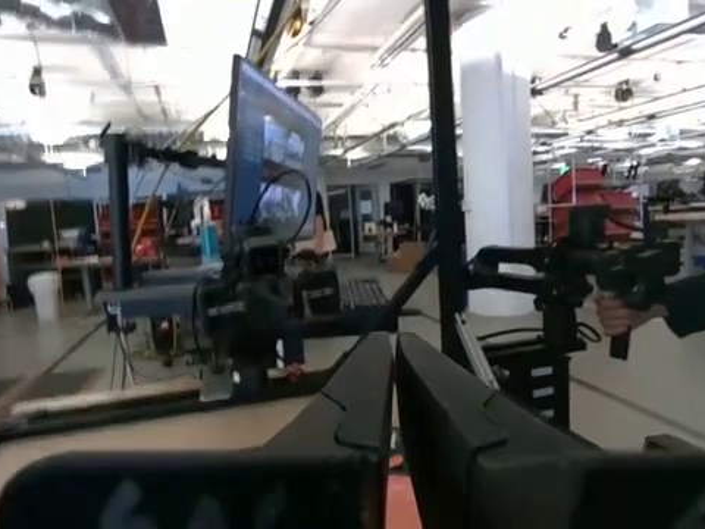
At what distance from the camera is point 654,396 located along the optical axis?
260.7 cm

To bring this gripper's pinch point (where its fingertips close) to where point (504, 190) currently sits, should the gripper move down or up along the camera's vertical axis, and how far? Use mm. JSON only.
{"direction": "up", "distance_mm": 610}

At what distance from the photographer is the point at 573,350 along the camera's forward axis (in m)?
0.912

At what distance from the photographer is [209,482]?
0.112 feet

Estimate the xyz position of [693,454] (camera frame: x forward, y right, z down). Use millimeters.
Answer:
(35, 26, 14)

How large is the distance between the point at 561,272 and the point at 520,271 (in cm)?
7.4

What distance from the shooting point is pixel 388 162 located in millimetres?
5201

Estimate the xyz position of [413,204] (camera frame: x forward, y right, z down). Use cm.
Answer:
(520.6, 66.4, -64.9)

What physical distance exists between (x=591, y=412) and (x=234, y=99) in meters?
2.391

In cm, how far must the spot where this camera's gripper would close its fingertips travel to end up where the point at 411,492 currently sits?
39.4

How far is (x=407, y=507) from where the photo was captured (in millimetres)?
433

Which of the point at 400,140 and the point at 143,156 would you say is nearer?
the point at 143,156

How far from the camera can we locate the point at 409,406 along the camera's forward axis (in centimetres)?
8.7

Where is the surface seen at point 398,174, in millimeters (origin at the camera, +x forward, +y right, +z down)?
(5200, 503, -984)

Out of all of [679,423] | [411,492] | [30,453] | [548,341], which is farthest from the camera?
[679,423]

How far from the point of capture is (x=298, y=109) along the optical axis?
1.384 metres

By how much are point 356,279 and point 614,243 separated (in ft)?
2.493

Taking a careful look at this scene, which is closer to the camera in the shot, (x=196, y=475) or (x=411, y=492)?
(x=196, y=475)

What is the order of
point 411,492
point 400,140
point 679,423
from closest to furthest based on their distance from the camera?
1. point 411,492
2. point 679,423
3. point 400,140

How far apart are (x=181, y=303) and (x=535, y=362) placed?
2.628 feet

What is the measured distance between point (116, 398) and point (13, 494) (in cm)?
85.6

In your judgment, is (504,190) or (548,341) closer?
(548,341)

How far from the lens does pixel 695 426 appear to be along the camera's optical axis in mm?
2258

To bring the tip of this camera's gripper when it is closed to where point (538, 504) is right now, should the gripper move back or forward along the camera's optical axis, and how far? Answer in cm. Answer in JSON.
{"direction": "back", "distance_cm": 6.6}

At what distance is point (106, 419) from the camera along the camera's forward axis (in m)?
0.705

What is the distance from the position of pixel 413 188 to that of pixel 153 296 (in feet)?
14.167

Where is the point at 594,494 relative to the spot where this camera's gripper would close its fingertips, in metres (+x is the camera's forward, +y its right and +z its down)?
(-0.074, 0.009, -0.003)
